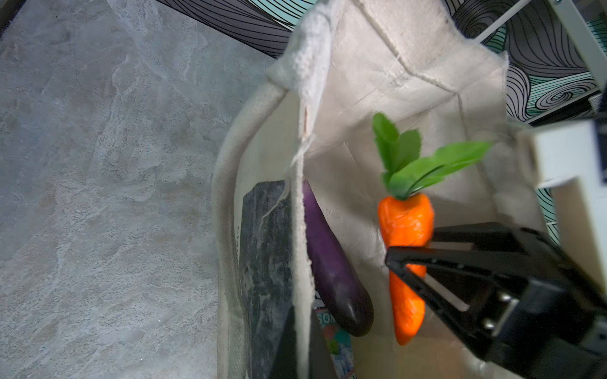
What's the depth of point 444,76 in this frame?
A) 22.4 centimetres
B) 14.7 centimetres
B) 14.7 centimetres
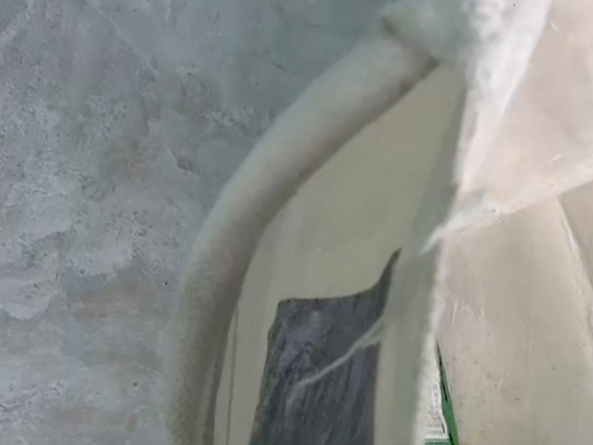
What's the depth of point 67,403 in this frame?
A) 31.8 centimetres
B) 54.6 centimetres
A) 31.8 centimetres
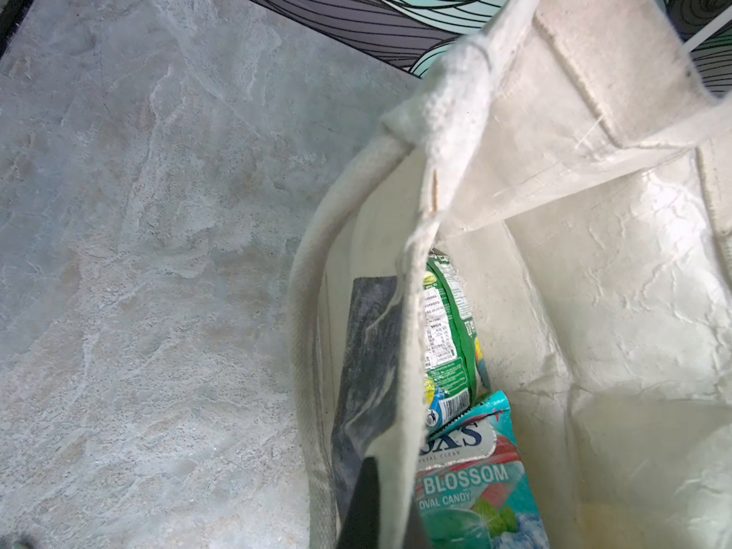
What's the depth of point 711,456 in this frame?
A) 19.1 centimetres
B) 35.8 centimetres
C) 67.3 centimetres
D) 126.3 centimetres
A) 19.1 centimetres
